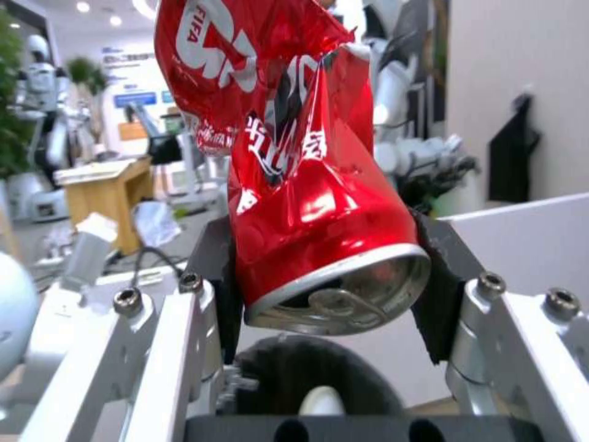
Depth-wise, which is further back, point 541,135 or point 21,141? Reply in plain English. I'd go with point 21,141.
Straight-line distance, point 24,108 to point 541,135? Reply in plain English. They're about 13.9 ft apart.
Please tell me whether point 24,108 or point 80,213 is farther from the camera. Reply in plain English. Point 24,108, it's more distant.
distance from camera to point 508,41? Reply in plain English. Looks like 4.9 ft.
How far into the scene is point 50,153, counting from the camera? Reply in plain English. I'd say 9.9 ft.
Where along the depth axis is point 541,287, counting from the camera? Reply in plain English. 2.8 ft from the camera.
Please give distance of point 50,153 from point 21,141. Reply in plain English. Best guess: 1.0 ft.
